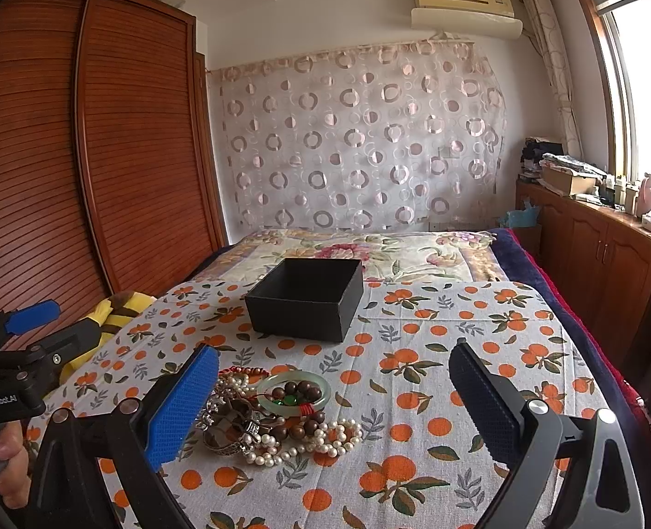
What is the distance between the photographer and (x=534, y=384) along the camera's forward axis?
21.3 cm

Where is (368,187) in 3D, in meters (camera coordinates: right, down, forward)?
(0.330, -0.602, 2.141)

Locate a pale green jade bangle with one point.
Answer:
(294, 390)

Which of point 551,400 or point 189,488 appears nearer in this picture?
point 189,488

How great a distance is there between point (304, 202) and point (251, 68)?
1.27 meters

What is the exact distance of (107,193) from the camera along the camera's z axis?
0.77 m

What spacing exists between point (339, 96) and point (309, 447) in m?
2.22

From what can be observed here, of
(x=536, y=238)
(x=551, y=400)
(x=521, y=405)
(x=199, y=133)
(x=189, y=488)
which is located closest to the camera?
(x=521, y=405)

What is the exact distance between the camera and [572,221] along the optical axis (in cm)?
114.7

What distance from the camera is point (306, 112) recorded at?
6.522 feet

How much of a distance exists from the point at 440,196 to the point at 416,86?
886 millimetres

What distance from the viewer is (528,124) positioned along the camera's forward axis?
63.57 inches

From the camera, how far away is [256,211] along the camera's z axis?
94.29 inches

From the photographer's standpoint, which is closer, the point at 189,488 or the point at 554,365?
the point at 189,488

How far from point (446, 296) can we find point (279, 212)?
2.11 m

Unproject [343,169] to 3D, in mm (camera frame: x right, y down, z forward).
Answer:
(138, -736, 2120)

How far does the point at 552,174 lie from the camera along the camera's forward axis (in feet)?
4.31

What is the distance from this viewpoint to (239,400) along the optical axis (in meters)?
0.24
